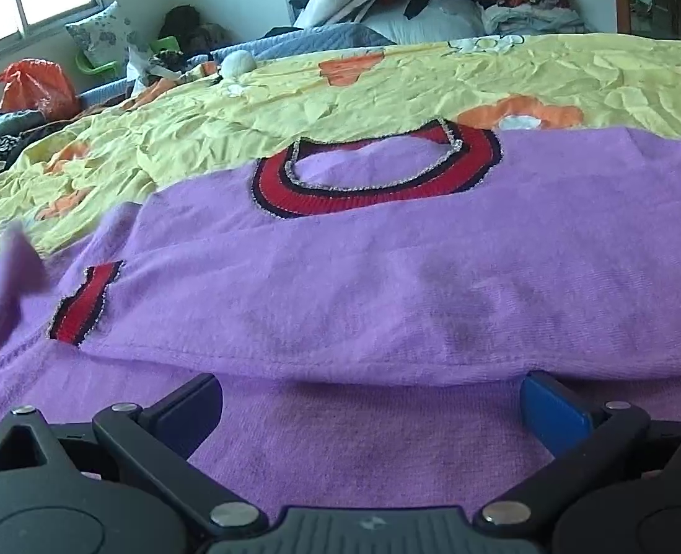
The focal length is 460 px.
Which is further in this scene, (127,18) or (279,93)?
(127,18)

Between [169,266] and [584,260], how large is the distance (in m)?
0.22

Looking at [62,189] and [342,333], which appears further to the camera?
[62,189]

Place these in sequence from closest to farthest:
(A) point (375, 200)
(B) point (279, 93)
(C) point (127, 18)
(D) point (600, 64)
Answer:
(A) point (375, 200) → (D) point (600, 64) → (B) point (279, 93) → (C) point (127, 18)

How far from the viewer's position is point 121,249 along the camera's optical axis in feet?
0.96

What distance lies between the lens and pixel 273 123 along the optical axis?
448 millimetres

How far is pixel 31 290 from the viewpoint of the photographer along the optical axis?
0.863 ft

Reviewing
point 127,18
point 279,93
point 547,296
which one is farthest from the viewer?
point 127,18

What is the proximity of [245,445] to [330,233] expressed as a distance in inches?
4.87

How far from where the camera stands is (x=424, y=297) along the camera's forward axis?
0.19m

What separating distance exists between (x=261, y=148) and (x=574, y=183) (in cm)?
26.0

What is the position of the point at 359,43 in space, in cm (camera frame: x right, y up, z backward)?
(3.5, 49.6, -89.5)

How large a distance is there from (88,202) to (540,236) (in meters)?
0.39

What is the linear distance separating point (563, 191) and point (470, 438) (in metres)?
0.15

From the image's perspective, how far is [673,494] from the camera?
1.94 inches

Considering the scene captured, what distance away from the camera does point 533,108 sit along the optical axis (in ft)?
1.08

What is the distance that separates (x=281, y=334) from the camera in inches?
7.61

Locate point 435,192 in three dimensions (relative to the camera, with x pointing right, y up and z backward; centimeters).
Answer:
(5.3, 4.7, -25.0)

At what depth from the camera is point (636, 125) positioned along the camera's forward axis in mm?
274

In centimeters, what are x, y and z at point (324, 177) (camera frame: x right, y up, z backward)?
(-1.1, 6.3, -28.8)

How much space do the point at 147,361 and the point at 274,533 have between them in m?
0.17

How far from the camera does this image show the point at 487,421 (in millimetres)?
138

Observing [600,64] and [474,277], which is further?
[600,64]
